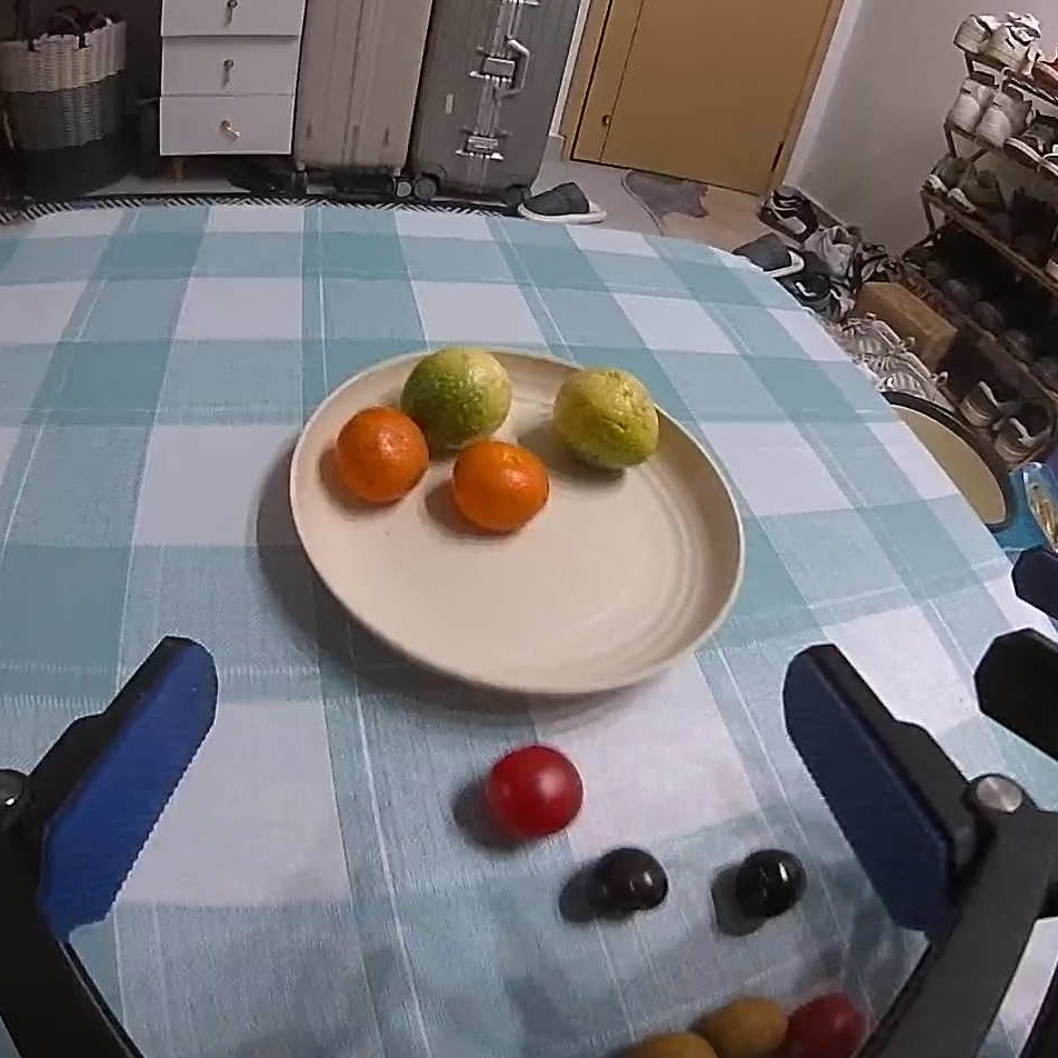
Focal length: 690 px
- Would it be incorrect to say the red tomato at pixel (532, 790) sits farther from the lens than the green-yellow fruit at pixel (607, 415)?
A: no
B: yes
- B
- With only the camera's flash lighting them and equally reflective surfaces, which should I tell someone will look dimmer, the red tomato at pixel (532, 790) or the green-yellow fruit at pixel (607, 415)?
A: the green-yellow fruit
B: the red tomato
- A
